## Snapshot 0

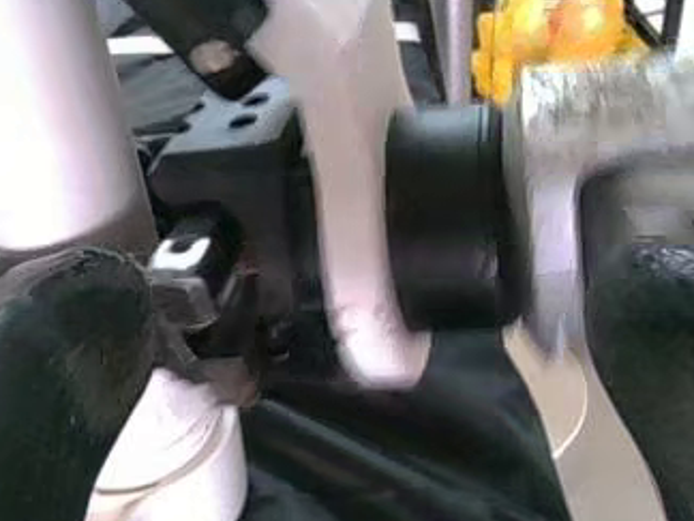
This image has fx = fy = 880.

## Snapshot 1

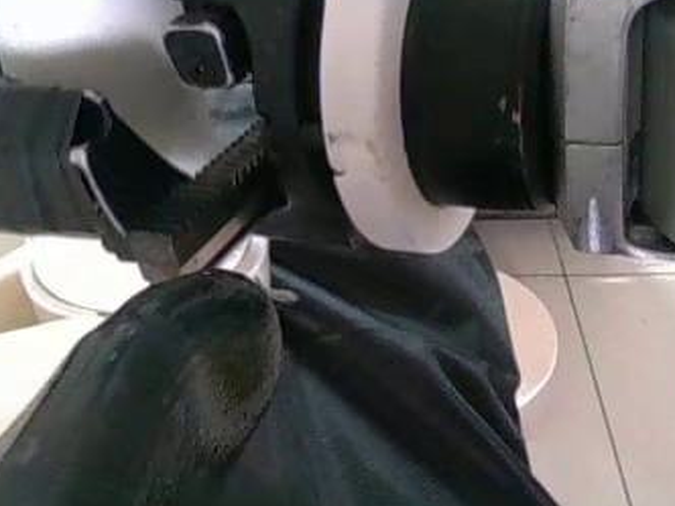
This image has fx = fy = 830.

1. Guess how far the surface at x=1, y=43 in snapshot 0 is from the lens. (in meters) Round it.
roughly 0.18 m
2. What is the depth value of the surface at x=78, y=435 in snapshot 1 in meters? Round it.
roughly 0.06 m
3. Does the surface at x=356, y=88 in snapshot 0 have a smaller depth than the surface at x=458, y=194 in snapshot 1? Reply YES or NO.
NO
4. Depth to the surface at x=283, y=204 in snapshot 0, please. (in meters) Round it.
roughly 0.16 m
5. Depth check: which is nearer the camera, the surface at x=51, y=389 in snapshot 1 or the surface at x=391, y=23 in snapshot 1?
the surface at x=51, y=389 in snapshot 1
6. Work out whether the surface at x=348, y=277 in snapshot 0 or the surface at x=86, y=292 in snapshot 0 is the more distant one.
the surface at x=348, y=277 in snapshot 0
